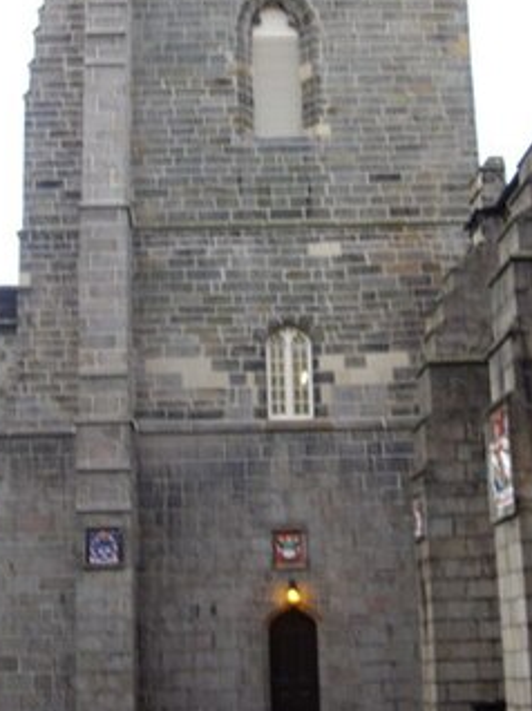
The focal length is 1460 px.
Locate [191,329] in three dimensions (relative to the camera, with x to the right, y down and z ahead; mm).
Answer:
(-1303, -453, 25520)

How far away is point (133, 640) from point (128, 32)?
10679mm

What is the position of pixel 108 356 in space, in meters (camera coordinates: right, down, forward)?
(-2.62, 0.01, 24.45)

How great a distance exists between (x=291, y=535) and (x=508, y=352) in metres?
9.90

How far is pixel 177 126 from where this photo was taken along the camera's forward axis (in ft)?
87.0

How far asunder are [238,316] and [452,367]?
5.78 meters

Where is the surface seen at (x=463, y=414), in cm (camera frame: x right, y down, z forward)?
(280, 84, 2065)

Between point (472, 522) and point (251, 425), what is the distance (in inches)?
232

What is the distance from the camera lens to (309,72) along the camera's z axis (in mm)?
27151

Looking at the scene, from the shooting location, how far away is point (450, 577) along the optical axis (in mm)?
20072

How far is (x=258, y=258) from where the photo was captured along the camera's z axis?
2597 cm

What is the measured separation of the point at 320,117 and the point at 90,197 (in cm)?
468

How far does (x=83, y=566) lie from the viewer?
2333 cm

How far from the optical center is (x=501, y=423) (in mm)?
15469

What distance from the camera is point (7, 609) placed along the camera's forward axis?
24.5 m

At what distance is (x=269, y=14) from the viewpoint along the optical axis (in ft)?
90.4

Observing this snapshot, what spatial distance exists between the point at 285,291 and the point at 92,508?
5238 millimetres

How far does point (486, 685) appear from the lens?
19.8 m
